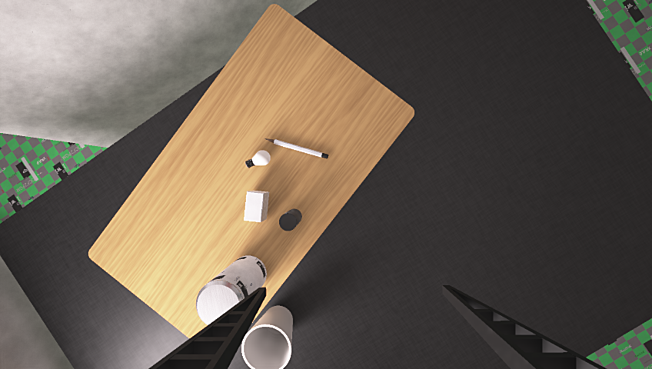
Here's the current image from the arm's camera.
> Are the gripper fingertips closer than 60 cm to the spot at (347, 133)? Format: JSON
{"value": true}
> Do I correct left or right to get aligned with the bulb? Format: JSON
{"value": "left"}
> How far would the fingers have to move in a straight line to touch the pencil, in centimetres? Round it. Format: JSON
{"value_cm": 34}
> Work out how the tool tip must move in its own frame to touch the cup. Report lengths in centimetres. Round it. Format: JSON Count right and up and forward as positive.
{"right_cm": -12, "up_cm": -22, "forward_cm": 30}
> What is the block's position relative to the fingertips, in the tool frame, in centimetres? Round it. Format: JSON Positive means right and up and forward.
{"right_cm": -14, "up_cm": 1, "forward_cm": 29}
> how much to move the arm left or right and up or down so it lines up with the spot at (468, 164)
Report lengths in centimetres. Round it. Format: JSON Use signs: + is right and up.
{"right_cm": 23, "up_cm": 8}
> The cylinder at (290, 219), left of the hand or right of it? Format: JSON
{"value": "left"}
